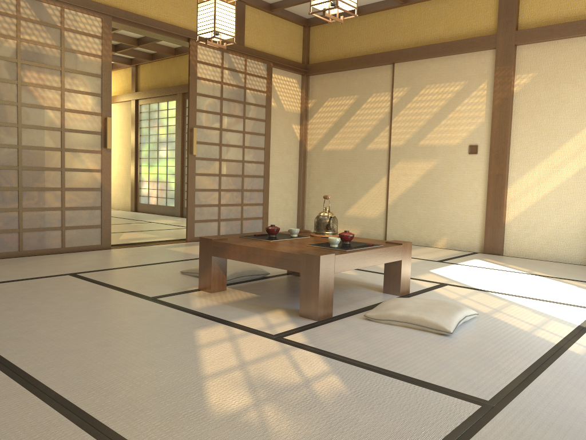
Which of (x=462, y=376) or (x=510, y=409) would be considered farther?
(x=462, y=376)

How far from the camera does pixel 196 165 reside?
5.80 metres

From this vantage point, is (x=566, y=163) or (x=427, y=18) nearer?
(x=566, y=163)

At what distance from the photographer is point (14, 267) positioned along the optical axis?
392cm

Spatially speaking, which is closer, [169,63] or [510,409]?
[510,409]

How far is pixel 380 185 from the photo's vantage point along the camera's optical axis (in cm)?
654

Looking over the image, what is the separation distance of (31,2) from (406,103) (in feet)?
13.5

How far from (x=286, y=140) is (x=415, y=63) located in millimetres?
1985

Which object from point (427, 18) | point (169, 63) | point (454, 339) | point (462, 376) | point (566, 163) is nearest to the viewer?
point (462, 376)

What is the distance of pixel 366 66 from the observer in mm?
6506

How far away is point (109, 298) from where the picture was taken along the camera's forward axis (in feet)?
9.96

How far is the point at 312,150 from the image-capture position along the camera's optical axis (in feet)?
23.8

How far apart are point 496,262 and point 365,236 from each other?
2.04 metres

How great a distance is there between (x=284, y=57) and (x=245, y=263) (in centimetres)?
394

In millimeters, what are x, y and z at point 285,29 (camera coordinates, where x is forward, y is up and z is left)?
(6886, 2582, 97)

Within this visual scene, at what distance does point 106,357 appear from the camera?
205cm

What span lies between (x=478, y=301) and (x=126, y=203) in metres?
8.63

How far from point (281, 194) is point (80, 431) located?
5709 mm

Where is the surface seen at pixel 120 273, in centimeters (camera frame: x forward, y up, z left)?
(380, -40, 129)

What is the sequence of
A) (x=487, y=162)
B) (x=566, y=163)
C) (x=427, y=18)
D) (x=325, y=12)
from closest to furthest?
(x=325, y=12), (x=566, y=163), (x=487, y=162), (x=427, y=18)

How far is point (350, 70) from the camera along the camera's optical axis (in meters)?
6.78

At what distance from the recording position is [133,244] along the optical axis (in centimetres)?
545

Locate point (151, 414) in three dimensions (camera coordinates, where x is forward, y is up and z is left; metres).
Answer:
(1.58, -0.60, 0.44)
